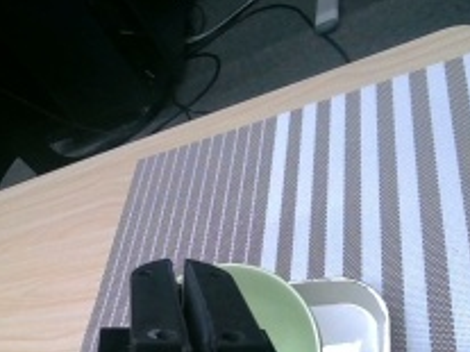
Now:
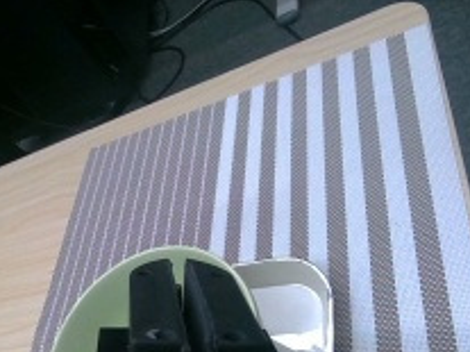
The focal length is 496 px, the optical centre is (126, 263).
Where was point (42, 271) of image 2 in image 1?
[90, 278]
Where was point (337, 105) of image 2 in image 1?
[392, 127]
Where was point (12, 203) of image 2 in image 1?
[59, 210]
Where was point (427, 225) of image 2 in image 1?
out of view
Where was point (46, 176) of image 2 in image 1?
[93, 184]
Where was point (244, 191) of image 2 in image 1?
[295, 209]
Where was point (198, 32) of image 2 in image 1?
[235, 40]
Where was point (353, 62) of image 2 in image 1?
[409, 84]
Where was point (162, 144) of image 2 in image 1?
[211, 158]
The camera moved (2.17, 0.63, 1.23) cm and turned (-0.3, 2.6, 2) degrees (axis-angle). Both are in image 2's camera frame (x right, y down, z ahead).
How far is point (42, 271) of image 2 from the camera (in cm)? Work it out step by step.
Match in image 1: (90, 278)
Lens distortion: small
Corrected for the turn = (90, 278) rotated by (0.3, -2.6, -2) degrees = (68, 277)
Parallax in x = 68 - 42 = 26 px
Pixels from centre = 68 - 126 = -58 px
Depth = (focal length × move right - pixels from centre × move ahead) / parallax = (496 × 2.17 - (-58) × 1.23) / 26 = (1076.32 - (-71.34)) / 26 = 1147.66 / 26 = 44.1 cm
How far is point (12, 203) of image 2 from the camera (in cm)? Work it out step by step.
Match in image 1: (59, 210)
Lens distortion: small
Corrected for the turn = (59, 210) rotated by (0.3, -2.6, -2) degrees = (34, 210)
Parallax in x = 34 - 12 = 22 px
Pixels from centre = 34 - 126 = -92 px
Depth = (focal length × move right - pixels from centre × move ahead) / parallax = (496 × 2.17 - (-92) × 1.23) / 22 = (1076.32 - (-113.16)) / 22 = 1189.48 / 22 = 54.1 cm
